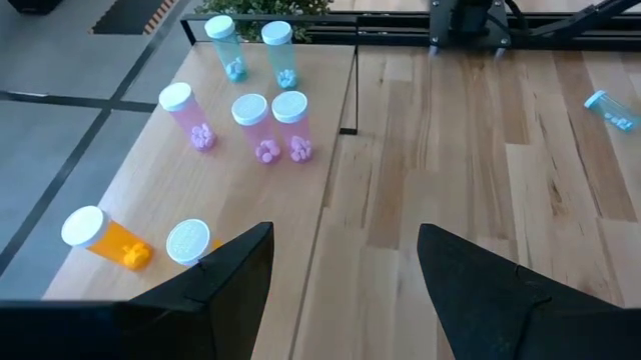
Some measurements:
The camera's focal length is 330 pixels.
How long is the pink bottle near <176, 99>, as best you can tell, in centimeters? No need to be exact. Say it as you would aloud.
Answer: six centimetres
Estimate the pink bottle near <176, 99>'s real width, not how big it looks in the image. Use centimeters. No need to be exact. Say it as you would aloud.
Answer: two centimetres
Depth of the pink bottle near <176, 99> from the viewer, in centimeters? No need to be exact. Say it as you would aloud.
Answer: twenty-six centimetres
How far does the white cap near <276, 33> lie from the point of view of this shot, in centimeters? No need to be exact. Say it as you would aloud.
Answer: twenty-eight centimetres
